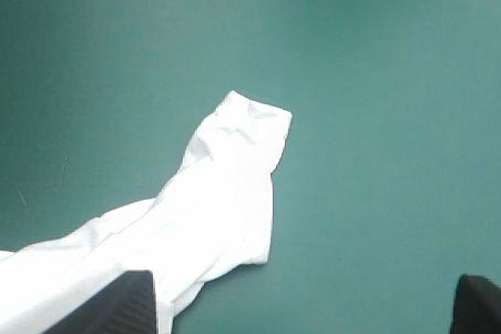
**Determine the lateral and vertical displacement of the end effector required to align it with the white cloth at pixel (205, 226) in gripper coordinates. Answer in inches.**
Shift 2.5in to the left and 3.4in down.

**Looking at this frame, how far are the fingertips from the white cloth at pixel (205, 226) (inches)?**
9.4in in a straight line.

